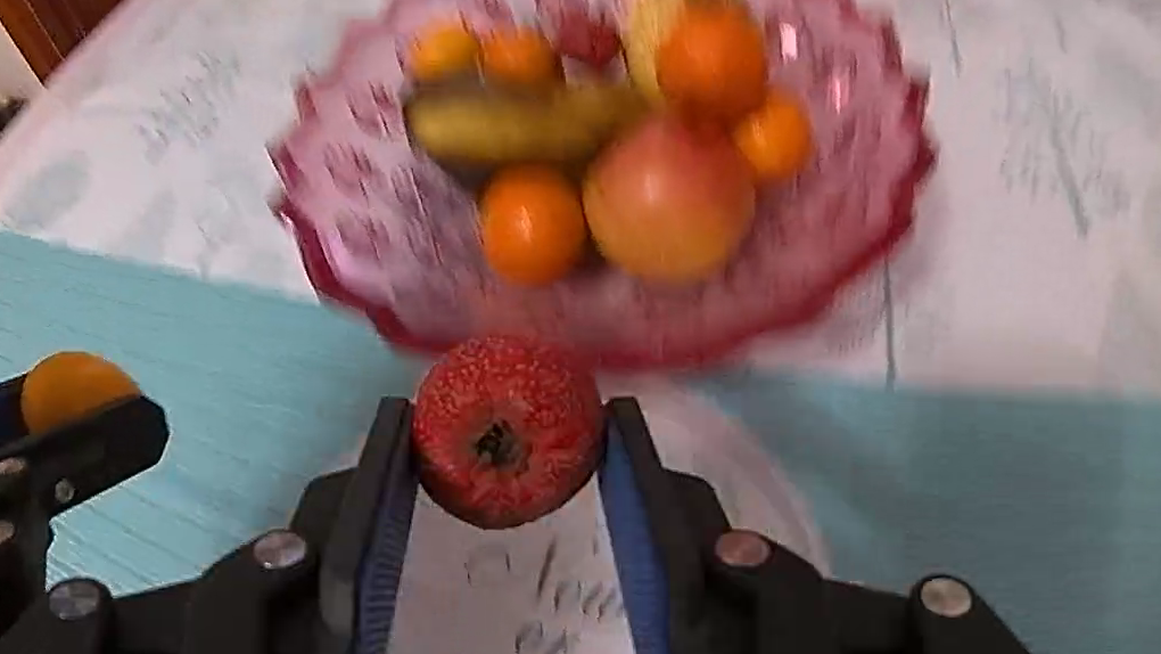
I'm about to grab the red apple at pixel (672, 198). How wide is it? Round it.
6 centimetres
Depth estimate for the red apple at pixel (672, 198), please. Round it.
25 centimetres
